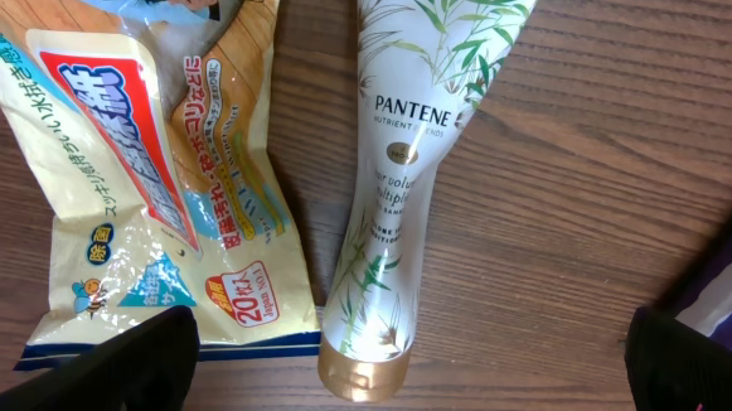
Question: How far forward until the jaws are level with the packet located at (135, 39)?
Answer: 6.9 cm

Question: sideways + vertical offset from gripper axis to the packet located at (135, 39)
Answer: Left: 8.7 cm, then up: 5.6 cm

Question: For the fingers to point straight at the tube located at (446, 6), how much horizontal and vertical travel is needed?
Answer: Right: 1.6 cm, then up: 6.5 cm

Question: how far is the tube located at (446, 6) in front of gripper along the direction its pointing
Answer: 9.5 cm

